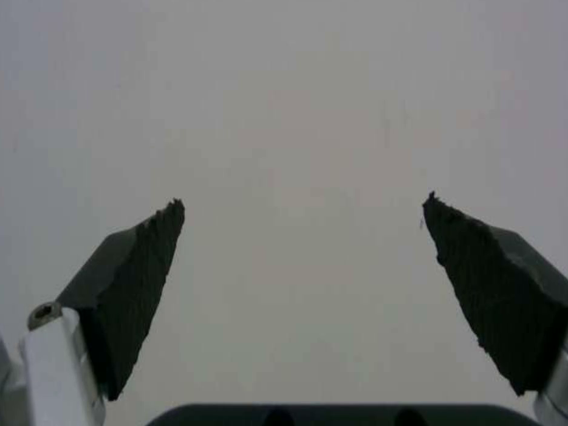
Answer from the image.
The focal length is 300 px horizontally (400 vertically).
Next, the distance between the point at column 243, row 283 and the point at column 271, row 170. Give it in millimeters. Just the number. 151
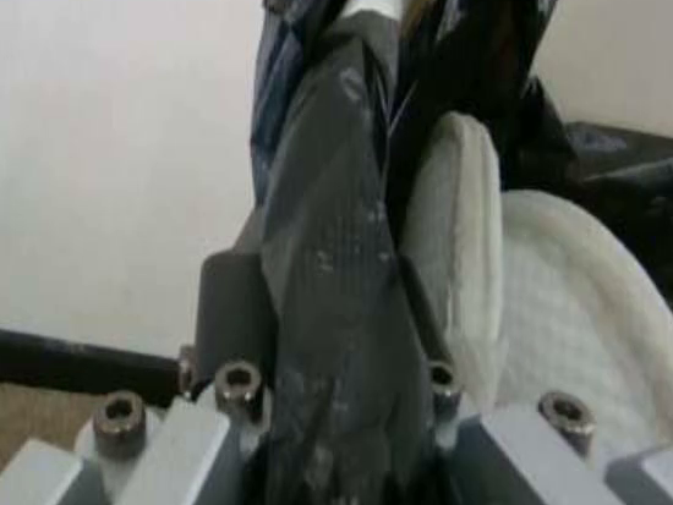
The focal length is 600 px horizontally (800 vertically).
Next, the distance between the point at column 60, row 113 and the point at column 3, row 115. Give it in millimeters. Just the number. 38
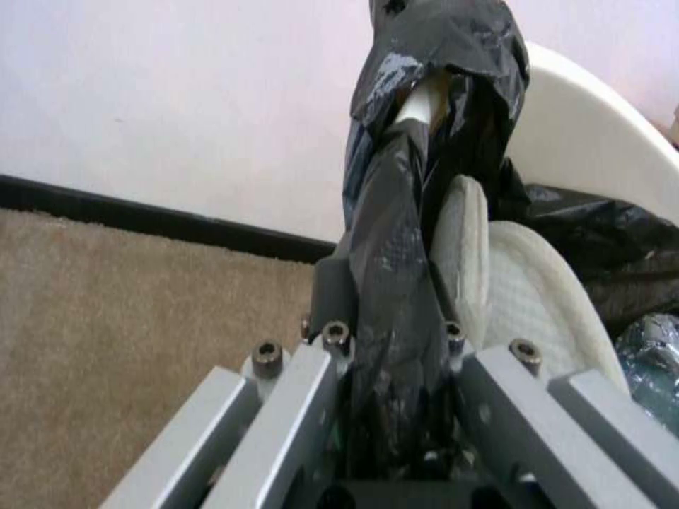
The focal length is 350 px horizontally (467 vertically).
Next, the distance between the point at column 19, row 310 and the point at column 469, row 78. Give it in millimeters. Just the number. 647
